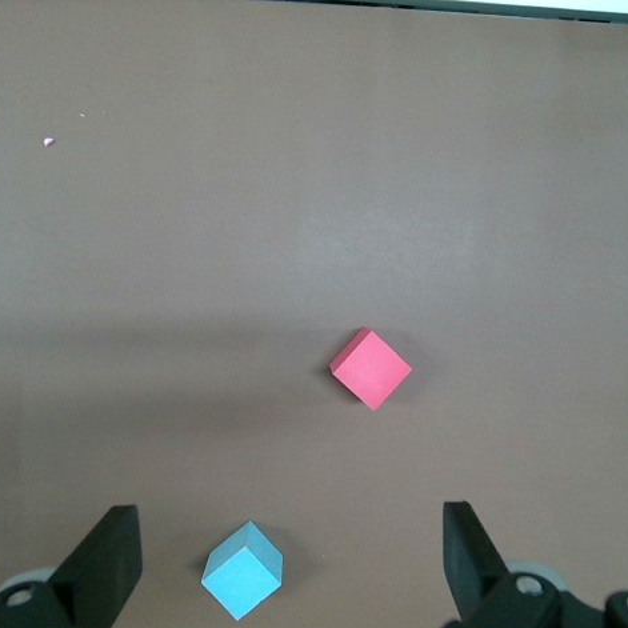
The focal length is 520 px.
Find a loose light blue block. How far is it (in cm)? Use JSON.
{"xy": [243, 571], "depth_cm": 53.7}
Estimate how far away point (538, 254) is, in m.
0.59
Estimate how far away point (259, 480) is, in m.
0.59
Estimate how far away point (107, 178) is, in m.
0.56
